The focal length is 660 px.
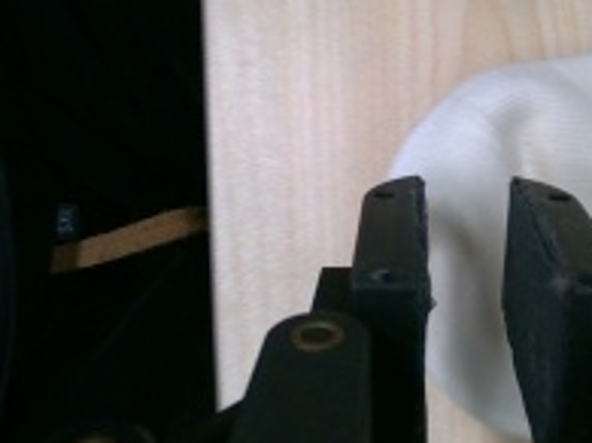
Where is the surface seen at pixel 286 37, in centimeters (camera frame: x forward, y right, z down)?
(16.6, -0.2, -4.6)

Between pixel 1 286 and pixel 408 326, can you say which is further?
pixel 1 286

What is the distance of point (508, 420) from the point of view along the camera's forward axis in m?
0.140

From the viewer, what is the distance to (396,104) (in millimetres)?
157

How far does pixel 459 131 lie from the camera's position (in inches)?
5.54

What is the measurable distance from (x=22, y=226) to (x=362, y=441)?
22.9cm

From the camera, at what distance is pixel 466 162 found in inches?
5.39

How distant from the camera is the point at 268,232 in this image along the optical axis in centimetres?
16.1

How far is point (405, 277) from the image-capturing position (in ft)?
0.234

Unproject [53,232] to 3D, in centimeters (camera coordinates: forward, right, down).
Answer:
(27.4, -9.2, 0.4)

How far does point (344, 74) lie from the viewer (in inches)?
6.34

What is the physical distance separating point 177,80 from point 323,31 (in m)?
0.134

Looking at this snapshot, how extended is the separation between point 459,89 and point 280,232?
55 millimetres

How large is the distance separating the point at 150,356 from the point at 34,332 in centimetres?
4.2

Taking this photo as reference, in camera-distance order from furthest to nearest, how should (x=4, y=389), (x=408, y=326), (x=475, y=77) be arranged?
(x=4, y=389)
(x=475, y=77)
(x=408, y=326)

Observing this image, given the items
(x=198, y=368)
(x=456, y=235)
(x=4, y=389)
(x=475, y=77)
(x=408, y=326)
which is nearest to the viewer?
(x=408, y=326)

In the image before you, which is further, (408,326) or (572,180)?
(572,180)

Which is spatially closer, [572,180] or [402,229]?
[402,229]

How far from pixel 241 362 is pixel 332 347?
9.6cm

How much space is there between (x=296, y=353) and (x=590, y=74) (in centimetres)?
11.6

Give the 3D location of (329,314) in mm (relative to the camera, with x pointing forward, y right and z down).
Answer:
(72, 4, 10)

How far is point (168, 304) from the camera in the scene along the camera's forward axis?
0.900 feet

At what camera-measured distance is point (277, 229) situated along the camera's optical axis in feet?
0.528
